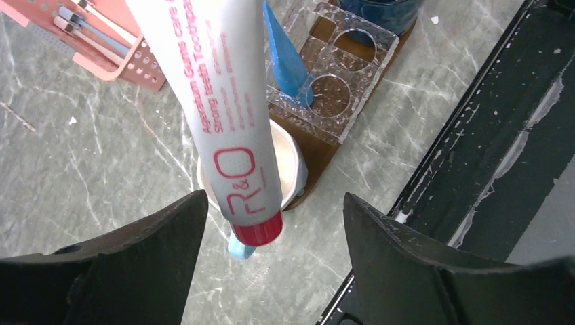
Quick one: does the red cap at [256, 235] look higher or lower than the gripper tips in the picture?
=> The red cap at [256, 235] is lower in the picture.
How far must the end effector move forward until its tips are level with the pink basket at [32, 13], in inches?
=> The pink basket at [32, 13]: 12.1 in.
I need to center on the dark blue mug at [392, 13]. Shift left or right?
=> Pretty sure it's right.
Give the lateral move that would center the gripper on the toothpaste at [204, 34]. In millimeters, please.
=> Probably 17 mm to the left.
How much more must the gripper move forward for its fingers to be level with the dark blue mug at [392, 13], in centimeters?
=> About 18.4 cm, forward only.
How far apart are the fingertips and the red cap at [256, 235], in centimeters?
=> The gap is 2.2 cm.
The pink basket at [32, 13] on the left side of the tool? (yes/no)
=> yes
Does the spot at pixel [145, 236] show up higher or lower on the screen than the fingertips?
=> In the photo, the spot at pixel [145, 236] appears lower than the fingertips.
